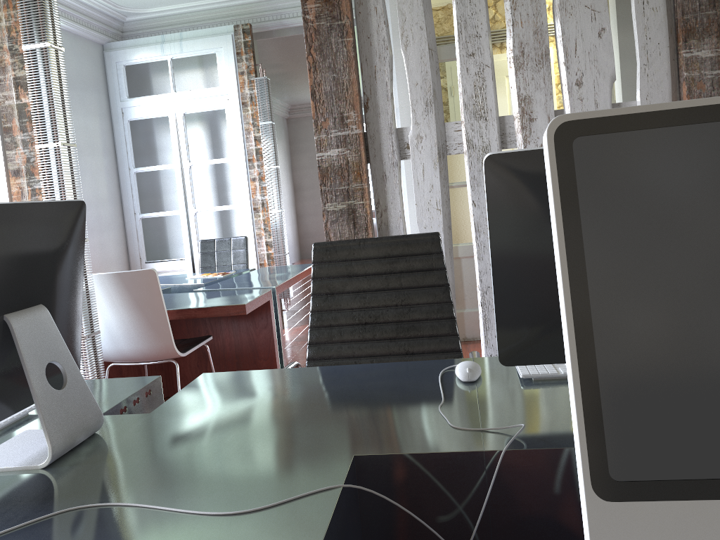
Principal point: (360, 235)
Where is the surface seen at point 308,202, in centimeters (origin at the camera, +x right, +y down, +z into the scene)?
(-102, -64, 1231)

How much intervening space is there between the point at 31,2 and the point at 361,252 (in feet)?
5.60

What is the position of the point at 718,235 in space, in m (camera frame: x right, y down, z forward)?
(0.30, 0.00, 0.52)

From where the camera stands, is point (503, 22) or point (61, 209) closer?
point (61, 209)

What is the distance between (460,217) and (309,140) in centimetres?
801

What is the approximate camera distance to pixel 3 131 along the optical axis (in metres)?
2.59

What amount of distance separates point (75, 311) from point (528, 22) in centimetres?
172

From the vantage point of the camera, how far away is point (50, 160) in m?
2.52

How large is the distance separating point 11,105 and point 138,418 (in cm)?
180

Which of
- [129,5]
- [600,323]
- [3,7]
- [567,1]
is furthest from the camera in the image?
[129,5]

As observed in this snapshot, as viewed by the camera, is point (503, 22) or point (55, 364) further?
point (503, 22)

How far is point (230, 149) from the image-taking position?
18.6ft

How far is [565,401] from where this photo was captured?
1189 millimetres

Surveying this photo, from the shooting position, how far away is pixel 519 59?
220cm

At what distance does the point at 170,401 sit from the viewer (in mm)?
1436

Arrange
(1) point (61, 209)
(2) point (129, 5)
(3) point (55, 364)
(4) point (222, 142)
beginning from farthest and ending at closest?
(4) point (222, 142) → (2) point (129, 5) → (1) point (61, 209) → (3) point (55, 364)

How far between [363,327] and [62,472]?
103 centimetres

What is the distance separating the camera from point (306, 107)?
12.1 meters

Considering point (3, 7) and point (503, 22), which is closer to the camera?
point (3, 7)

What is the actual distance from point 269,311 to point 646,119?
327cm

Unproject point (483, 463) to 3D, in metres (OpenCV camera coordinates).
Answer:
(0.20, 0.37, 1.01)

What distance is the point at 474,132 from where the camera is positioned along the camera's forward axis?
224cm

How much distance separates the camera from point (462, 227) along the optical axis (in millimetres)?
4590
